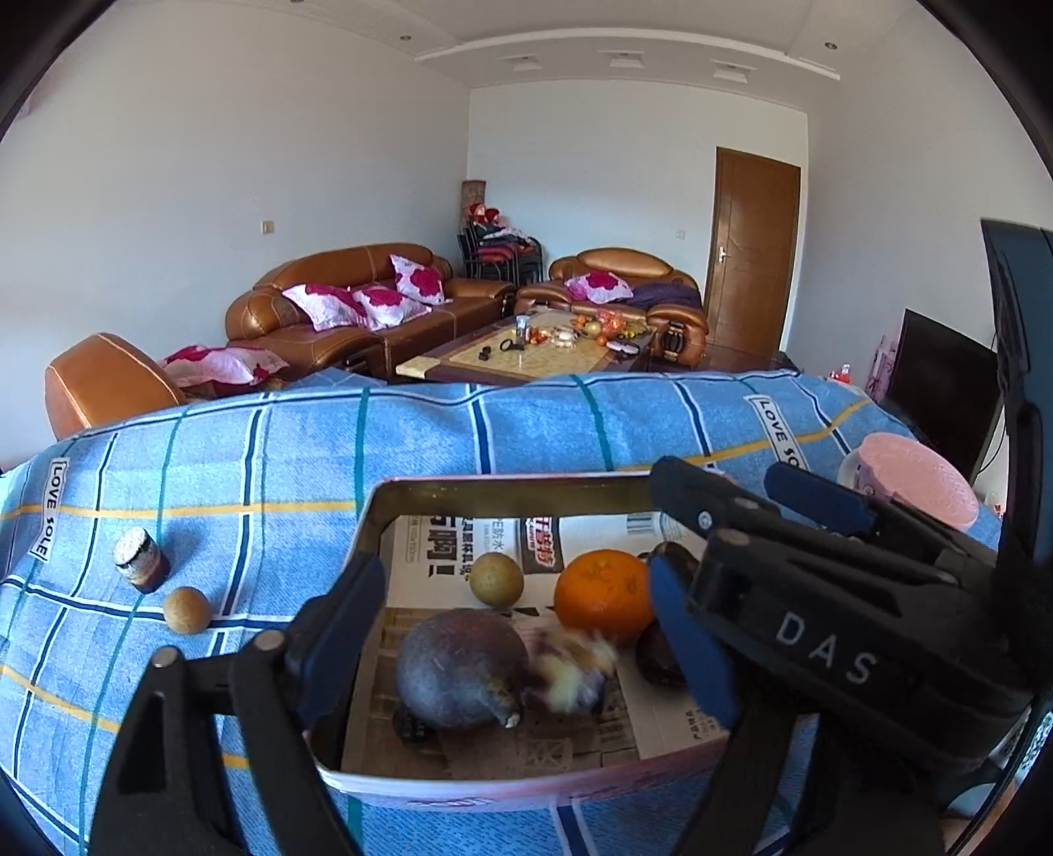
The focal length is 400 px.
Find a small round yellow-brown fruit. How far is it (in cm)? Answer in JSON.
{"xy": [495, 581], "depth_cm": 18.2}
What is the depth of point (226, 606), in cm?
16.9
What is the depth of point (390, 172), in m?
2.707
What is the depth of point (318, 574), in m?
0.200
